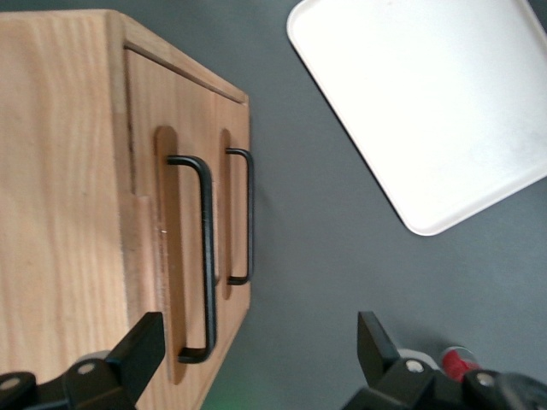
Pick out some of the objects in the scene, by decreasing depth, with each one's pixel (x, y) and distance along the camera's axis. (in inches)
- red cylindrical object: [454, 366], 19.3 in
- white tray: [444, 102], 18.0 in
- wooden cabinet: [98, 234], 7.8 in

